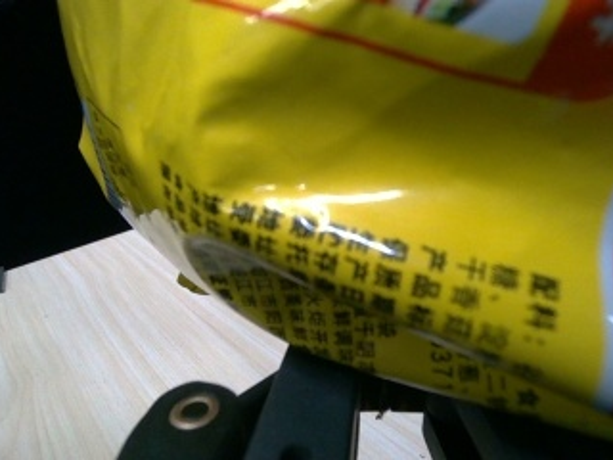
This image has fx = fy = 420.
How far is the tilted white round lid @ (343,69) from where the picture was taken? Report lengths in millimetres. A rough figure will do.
tilted white round lid not visible
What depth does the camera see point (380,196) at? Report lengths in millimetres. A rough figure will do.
about 54 mm
